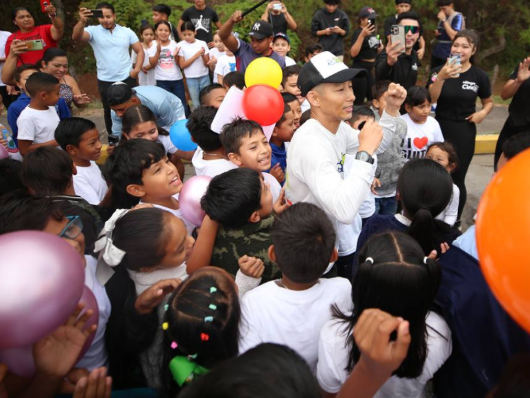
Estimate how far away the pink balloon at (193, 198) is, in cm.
236.7
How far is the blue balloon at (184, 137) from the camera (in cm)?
353.3
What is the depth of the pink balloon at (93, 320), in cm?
146.5
